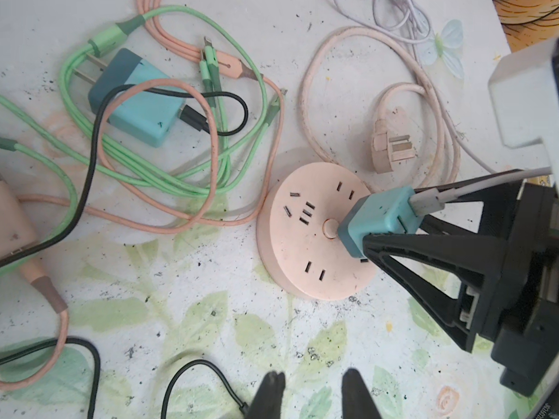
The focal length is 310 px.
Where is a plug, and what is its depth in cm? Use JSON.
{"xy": [391, 148], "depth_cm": 29.0}
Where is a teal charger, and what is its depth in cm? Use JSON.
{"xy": [145, 117], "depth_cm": 19.7}
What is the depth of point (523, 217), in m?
0.153
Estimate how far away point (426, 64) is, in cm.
37.8
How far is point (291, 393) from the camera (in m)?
0.235
